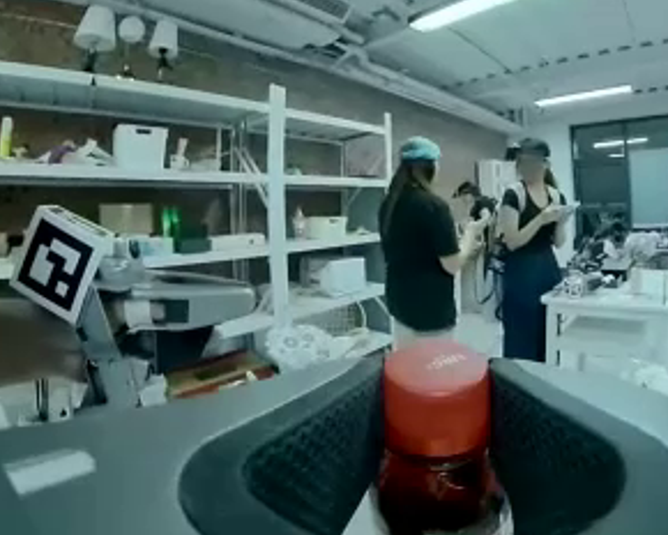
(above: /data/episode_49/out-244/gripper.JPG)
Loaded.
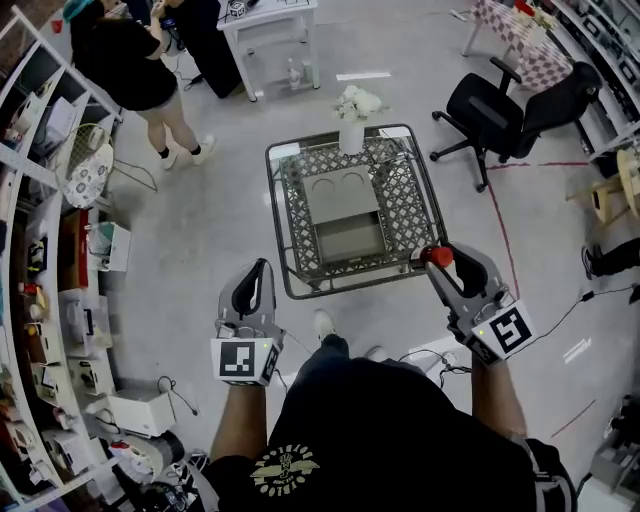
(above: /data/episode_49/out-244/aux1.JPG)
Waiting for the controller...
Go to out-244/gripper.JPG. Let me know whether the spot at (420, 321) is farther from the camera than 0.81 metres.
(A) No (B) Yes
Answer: B
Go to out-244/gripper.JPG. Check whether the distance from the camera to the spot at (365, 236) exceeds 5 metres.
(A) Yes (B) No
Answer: B
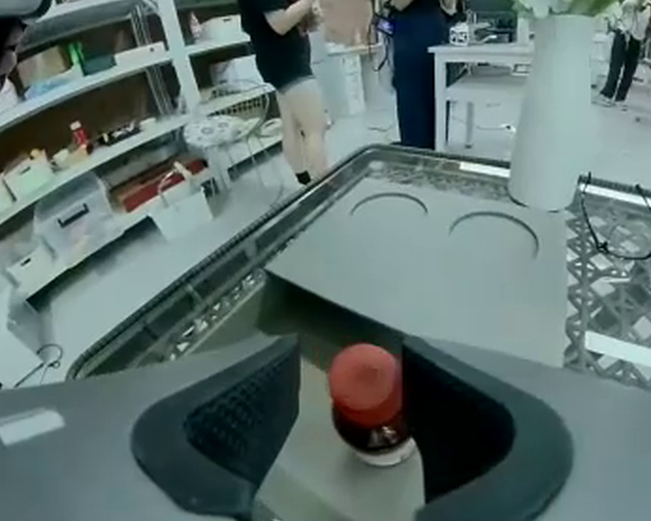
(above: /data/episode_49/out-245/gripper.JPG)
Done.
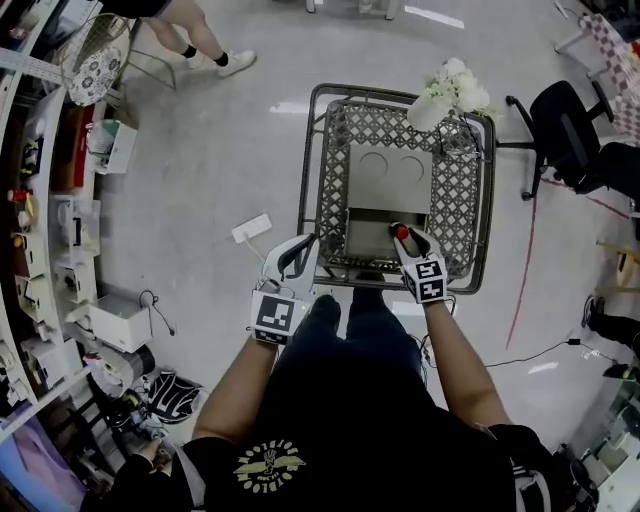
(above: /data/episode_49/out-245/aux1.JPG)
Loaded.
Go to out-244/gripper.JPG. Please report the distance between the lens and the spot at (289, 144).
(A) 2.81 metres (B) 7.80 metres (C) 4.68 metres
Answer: A
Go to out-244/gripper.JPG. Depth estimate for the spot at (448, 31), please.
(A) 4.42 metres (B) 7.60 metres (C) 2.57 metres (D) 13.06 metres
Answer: C
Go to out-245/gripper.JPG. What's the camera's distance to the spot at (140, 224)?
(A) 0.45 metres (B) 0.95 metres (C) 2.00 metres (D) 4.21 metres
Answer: C
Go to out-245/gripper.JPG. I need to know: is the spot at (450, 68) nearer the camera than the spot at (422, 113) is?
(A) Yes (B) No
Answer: A
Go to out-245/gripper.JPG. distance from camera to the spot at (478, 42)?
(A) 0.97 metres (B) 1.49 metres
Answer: A
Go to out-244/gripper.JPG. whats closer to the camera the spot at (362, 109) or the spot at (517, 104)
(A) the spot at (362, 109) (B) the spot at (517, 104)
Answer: A
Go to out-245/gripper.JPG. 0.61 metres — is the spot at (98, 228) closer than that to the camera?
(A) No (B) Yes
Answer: A
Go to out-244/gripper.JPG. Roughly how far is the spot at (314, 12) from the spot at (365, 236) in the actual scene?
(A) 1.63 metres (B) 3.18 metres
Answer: A
